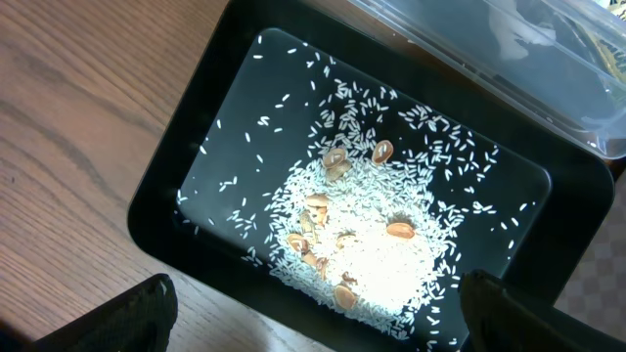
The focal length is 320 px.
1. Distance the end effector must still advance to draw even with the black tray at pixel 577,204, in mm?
It's 114 millimetres.
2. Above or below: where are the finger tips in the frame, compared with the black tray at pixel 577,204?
The finger tips appear below the black tray at pixel 577,204 in the frame.
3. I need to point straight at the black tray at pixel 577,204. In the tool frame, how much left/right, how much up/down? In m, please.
Move the gripper 0.179 metres right and 0.039 metres down.
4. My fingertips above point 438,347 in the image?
Yes.
